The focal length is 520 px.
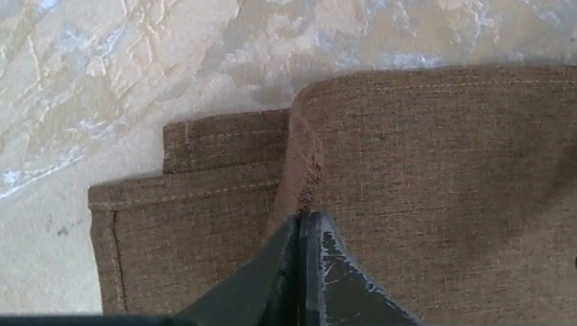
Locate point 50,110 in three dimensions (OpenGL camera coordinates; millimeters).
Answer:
(-89, 20, -202)

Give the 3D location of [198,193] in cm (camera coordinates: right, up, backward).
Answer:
(-3.5, -1.2, -20.8)

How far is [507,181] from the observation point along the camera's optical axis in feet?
0.715

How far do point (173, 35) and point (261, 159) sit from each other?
0.195 feet

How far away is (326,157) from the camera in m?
0.209

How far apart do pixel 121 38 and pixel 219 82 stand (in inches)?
1.59

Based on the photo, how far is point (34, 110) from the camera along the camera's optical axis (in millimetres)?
202

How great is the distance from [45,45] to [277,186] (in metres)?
0.102

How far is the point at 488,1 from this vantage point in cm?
21.6

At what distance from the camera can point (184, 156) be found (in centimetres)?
20.6

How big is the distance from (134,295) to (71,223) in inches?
1.42

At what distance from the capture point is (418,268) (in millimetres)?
218

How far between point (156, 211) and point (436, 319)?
0.124 metres

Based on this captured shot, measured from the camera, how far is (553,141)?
0.714ft

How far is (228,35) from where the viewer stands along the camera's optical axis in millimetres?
206

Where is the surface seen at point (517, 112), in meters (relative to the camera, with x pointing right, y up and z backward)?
(0.099, 0.021, -0.214)

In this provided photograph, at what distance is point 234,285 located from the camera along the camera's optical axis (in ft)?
0.323

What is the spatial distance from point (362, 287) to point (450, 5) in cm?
16.0
